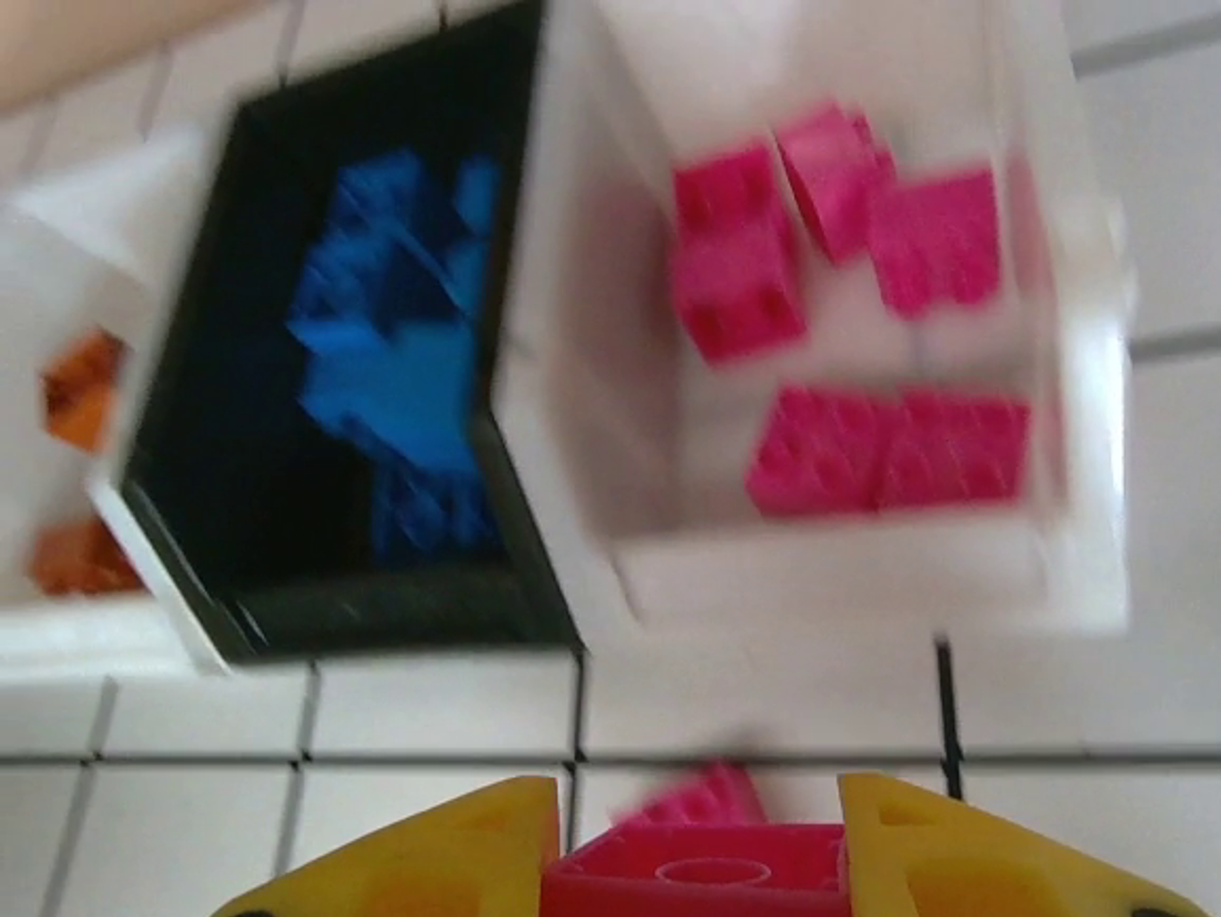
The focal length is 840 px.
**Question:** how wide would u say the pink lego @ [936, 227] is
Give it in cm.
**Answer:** 3.1 cm

